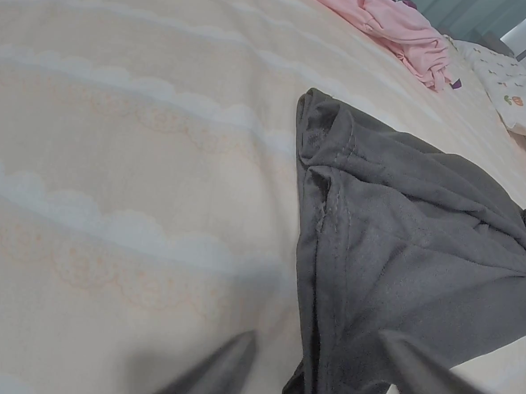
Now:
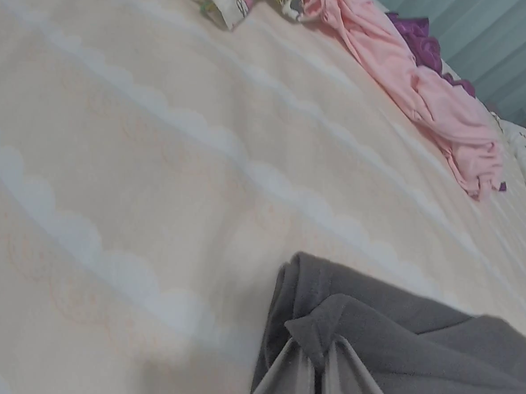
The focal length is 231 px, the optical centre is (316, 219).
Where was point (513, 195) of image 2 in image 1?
[471, 95]
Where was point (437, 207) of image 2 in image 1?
[399, 86]
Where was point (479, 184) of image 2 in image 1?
[432, 75]
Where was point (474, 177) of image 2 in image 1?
[427, 70]
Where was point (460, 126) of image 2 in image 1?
[406, 31]
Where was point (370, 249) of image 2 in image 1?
[353, 100]
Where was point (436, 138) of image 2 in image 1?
[388, 45]
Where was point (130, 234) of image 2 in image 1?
[194, 85]
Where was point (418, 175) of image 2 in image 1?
[377, 65]
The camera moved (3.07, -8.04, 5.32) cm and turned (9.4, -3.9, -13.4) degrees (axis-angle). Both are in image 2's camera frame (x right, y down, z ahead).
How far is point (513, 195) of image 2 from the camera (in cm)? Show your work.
In image 1: (471, 95)
Lens distortion: too large to triangulate
Depth ≈ 47.4 cm
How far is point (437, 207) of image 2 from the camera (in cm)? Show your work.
In image 1: (399, 86)
Lens distortion: too large to triangulate
Depth ≈ 21.2 cm
